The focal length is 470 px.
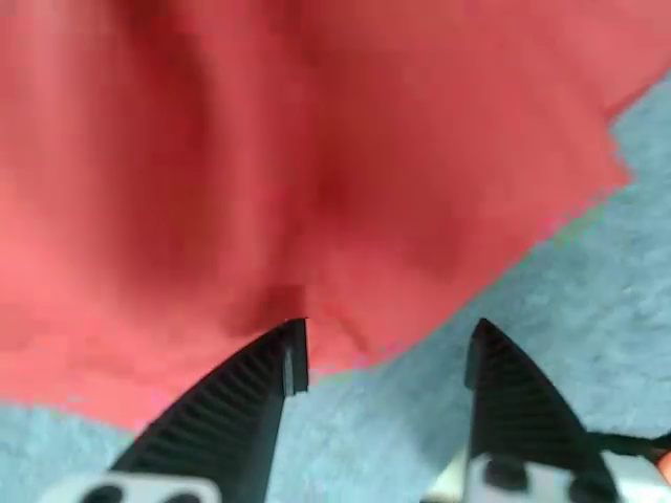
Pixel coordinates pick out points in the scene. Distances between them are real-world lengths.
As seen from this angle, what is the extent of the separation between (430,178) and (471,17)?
0.046 meters

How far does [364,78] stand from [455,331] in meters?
0.092

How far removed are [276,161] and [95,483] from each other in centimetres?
9.1

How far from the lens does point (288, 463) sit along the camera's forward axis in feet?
0.626

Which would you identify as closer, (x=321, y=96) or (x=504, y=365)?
(x=504, y=365)

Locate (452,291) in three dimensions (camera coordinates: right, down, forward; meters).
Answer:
(0.041, 0.013, 0.162)

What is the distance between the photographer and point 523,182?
0.148 meters

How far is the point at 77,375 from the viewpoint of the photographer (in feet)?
0.561

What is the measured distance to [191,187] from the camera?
5.24 inches

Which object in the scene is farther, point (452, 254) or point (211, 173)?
point (452, 254)

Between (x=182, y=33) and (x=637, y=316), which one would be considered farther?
(x=637, y=316)

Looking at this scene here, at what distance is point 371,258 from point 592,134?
76mm

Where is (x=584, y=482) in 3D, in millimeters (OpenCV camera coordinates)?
(39, 35, 73)

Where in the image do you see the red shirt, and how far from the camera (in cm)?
(314,157), 14.3 cm

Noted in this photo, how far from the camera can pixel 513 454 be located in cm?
8.3

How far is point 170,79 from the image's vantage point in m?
0.127

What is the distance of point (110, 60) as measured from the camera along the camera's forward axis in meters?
0.128

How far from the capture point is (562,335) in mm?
169
